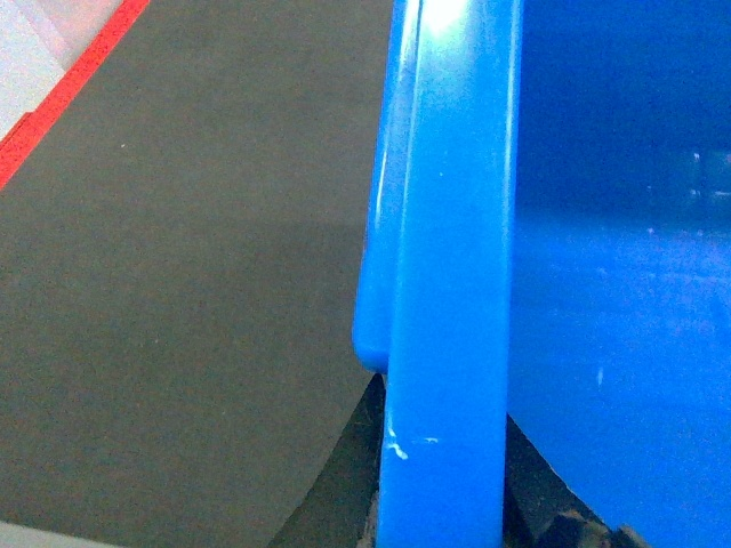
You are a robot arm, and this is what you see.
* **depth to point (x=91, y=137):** 51.6 centimetres.
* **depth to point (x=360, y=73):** 53.0 centimetres.
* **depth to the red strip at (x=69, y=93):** 57.2 centimetres.
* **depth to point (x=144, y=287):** 40.2 centimetres.
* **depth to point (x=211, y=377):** 35.0 centimetres.
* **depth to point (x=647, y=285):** 22.6 centimetres.
